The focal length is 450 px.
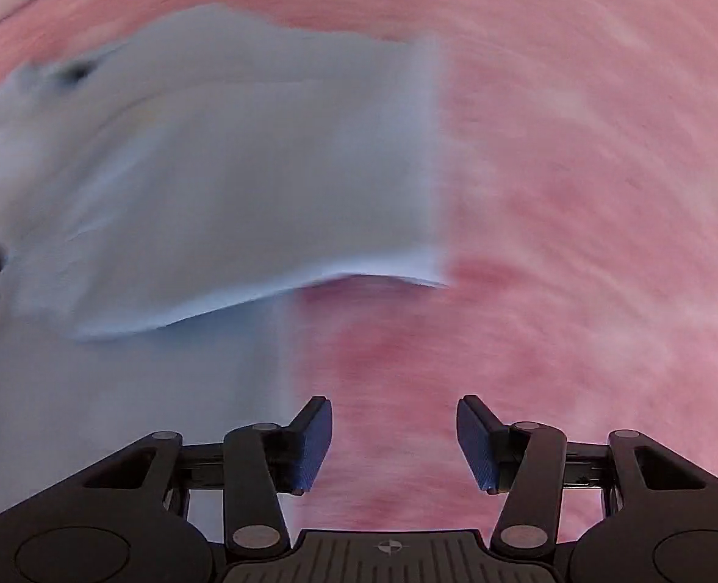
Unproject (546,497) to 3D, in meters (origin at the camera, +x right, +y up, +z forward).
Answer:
(0.030, -0.034, 0.065)

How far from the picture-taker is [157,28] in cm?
36.9

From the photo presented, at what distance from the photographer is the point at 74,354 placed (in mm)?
214

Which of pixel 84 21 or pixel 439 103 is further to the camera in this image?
pixel 84 21

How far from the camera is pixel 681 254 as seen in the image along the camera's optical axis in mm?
209

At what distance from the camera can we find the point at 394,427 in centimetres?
18.6

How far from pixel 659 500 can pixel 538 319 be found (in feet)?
0.50

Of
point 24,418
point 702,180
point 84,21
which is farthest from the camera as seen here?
point 84,21

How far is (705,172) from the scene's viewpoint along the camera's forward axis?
9.23 inches

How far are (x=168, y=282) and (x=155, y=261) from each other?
0.02 m

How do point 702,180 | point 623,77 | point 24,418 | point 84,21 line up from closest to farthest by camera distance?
point 24,418
point 702,180
point 623,77
point 84,21

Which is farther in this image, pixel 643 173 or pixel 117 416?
pixel 643 173

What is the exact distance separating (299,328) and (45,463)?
15.9 centimetres

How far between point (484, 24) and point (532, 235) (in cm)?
21.6

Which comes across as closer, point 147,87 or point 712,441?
point 712,441

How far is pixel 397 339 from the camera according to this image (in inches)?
8.04

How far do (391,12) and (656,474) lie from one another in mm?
383

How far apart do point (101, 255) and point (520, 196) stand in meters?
0.25

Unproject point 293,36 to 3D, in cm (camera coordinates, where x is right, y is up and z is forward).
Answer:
(-5.6, 20.9, 33.2)

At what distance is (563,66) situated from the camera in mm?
292

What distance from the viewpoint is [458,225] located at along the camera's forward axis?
23.0cm

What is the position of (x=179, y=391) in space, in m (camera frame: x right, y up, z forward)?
(-0.085, -0.047, 0.201)

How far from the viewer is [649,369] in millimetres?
183
